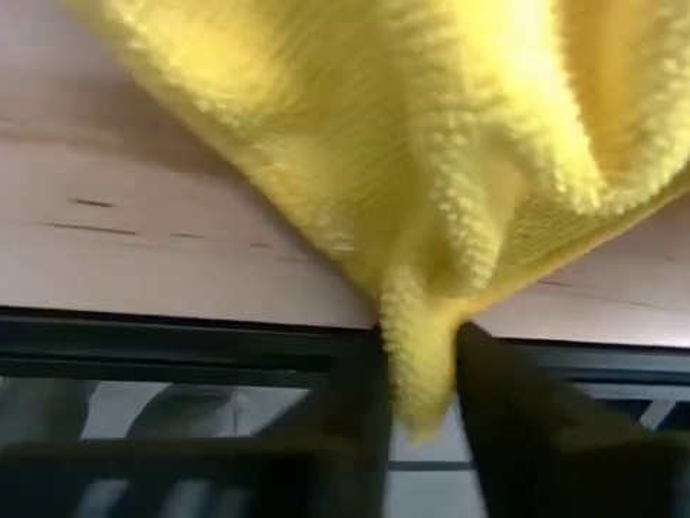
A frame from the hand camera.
**Question:** Distance from camera: which is greater, the spot at (17, 28) or the spot at (65, 226)?
1. the spot at (65, 226) 2. the spot at (17, 28)
**Answer:** 1

**Question:** need distance the spot at (55, 148) to the spot at (17, 28)
(Unit: meters) Roughly is fine.
**Answer:** 0.02 m

**Question:** Of the spot at (132, 194) and the spot at (419, 30), is the latter farther from the camera?
1. No 2. Yes
**Answer:** 1

**Question:** I'd like the distance from the camera to the spot at (55, 148).
1. 0.08 m 2. 0.21 m 3. 0.32 m 4. 0.13 m
**Answer:** 1

**Question:** Where along the depth axis is the spot at (13, 186), counting from the camera?
1. 0.05 m 2. 0.09 m
**Answer:** 2

**Question:** What depth does the camera see the spot at (582, 278) at?
1. 0.11 m 2. 0.06 m
**Answer:** 1

